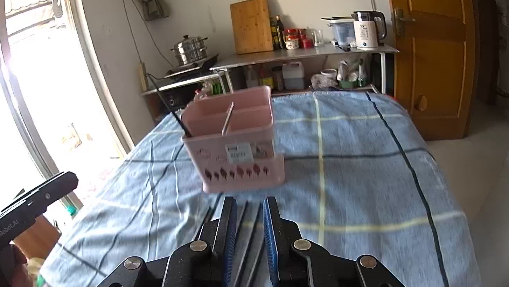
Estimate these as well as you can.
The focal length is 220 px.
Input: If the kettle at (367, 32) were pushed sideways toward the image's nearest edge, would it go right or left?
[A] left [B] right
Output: B
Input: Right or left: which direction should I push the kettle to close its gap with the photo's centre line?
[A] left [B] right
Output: A
